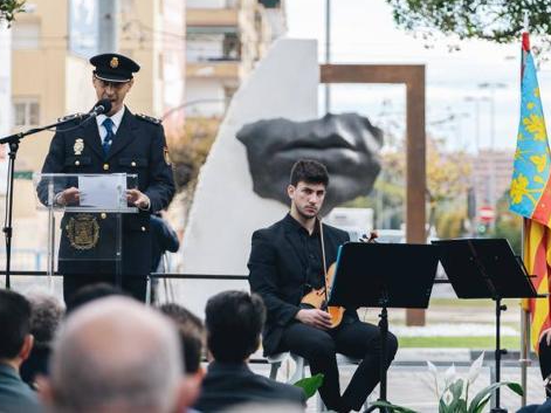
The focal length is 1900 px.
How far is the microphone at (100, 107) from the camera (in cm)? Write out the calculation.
Edge pixels: (90, 110), (110, 110)
Actual size parallel to the image plane ≈ 11.7 cm
Size in pixels = 110 − 90 = 20 px
Distance = focal length × actual size / size in pixels = 1900 × 11.7 / 20 = 1111.5 cm
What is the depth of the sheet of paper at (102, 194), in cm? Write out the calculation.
Edge pixels: (78, 190), (127, 190)
Actual size parallel to the image plane ≈ 26.7 cm
Size in pixels = 127 − 78 = 49 px
Distance = focal length × actual size / size in pixels = 1900 × 26.7 / 49 = 1035.3 cm
